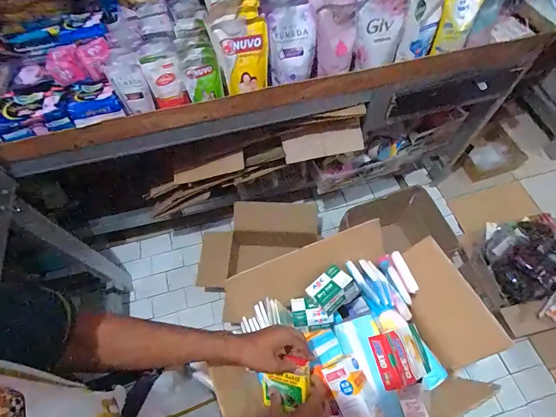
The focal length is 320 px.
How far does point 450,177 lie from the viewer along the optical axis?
1.75m

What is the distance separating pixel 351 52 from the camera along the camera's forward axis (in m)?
0.85

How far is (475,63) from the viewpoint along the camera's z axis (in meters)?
0.95

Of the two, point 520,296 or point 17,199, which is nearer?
point 17,199

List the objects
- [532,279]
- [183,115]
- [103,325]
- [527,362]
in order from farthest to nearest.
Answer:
[527,362] → [532,279] → [183,115] → [103,325]

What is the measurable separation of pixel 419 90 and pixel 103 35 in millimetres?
914

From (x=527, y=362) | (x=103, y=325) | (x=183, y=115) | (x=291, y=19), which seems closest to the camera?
(x=103, y=325)

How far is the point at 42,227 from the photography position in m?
0.91

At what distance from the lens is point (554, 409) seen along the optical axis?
3.648 feet

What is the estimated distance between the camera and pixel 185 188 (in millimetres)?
1134

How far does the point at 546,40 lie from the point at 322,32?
2.323 feet

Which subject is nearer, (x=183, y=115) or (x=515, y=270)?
(x=183, y=115)

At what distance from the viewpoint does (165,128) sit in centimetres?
86.3

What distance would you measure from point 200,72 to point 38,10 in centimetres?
50.5

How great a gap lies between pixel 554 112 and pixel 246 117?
1682mm

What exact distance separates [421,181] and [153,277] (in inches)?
55.07

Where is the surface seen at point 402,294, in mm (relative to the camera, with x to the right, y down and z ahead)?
(274, 189, 697)

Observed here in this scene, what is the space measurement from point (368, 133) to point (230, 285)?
87.4cm

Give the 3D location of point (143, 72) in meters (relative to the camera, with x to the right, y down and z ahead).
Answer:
(-0.323, -0.326, 0.757)

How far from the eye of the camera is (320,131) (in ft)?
3.42

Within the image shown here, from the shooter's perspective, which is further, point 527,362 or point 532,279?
point 527,362

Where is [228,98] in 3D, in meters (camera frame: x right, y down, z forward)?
(-0.132, -0.295, 0.844)

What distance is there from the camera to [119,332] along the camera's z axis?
1.405 feet
